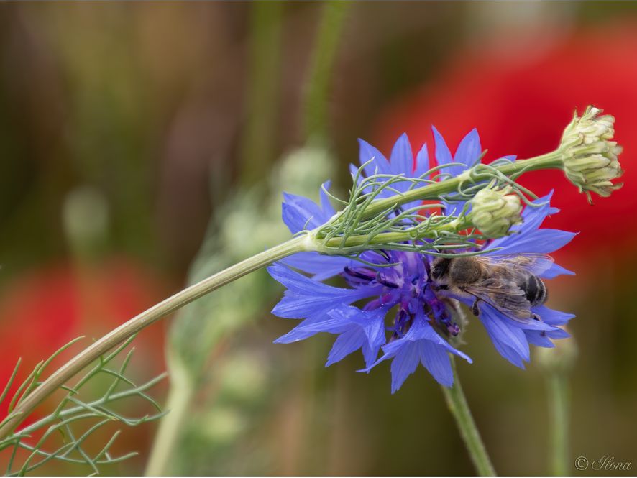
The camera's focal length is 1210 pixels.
[INFO] nearer item, the point at 477,207 vs the purple flower center: the point at 477,207
[INFO] sensor-to-honey bee distance: 143 millimetres
[INFO] closer to camera (the blue cornflower vs the secondary stem at pixel 461,180): the secondary stem
[INFO] the point at 592,159 depth: 125 millimetres
[INFO] the point at 494,203 depth estimate: 122 millimetres
[INFO] camera depth of the point at 505,325: 138 millimetres
